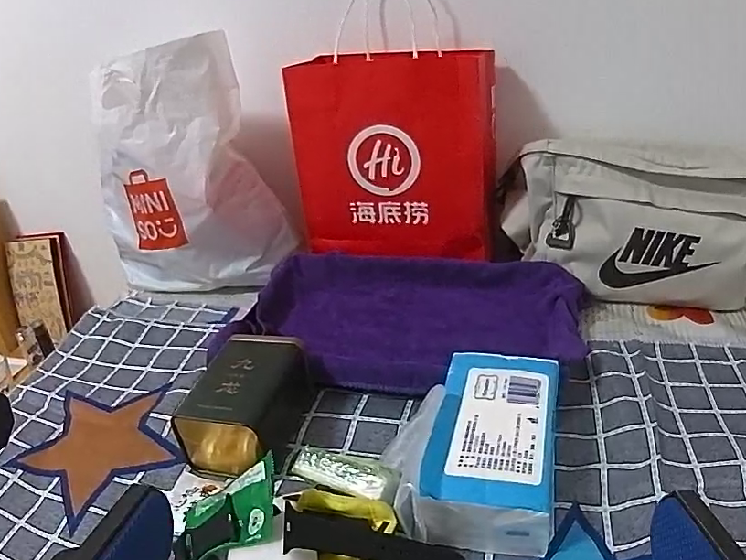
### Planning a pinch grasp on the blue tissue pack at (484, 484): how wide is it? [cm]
8.8cm

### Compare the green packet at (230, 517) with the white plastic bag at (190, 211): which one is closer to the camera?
The green packet

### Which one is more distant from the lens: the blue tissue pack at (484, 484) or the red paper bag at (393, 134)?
The red paper bag

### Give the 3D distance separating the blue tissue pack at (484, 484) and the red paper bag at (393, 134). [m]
0.414m

